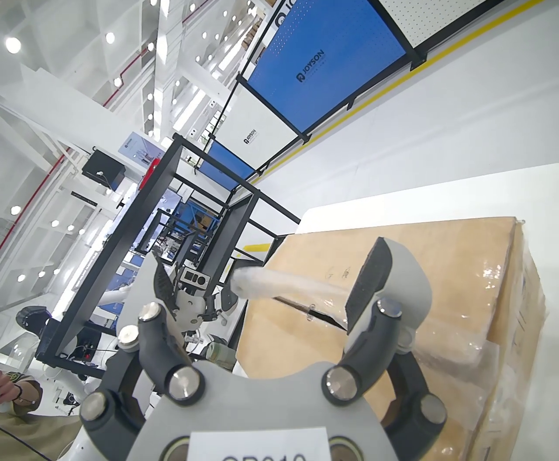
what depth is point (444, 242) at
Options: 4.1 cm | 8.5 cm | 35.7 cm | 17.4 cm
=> 17.4 cm
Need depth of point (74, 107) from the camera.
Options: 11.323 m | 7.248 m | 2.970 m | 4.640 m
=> 2.970 m
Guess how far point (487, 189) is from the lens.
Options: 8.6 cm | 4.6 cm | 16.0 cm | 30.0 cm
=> 30.0 cm
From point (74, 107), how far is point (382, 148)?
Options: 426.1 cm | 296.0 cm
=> 426.1 cm
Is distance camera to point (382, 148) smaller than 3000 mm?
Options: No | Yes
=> Yes
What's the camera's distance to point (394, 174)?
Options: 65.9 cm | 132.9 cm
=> 132.9 cm
